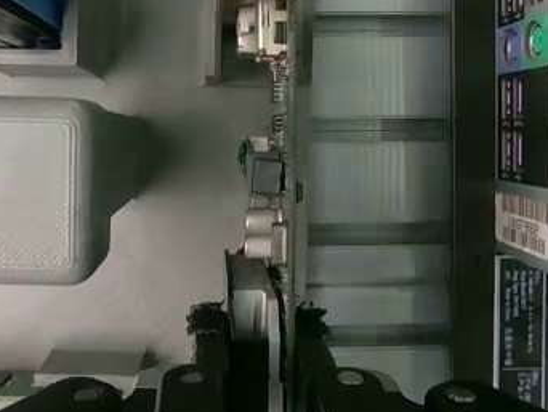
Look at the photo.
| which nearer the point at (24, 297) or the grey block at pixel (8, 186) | the grey block at pixel (8, 186) |
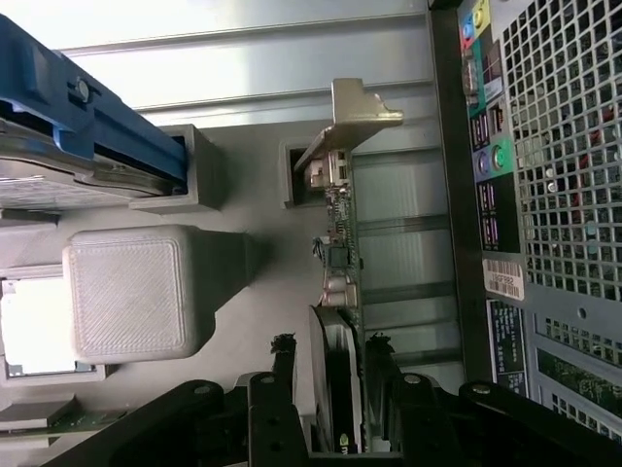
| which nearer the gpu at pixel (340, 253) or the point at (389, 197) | the gpu at pixel (340, 253) |
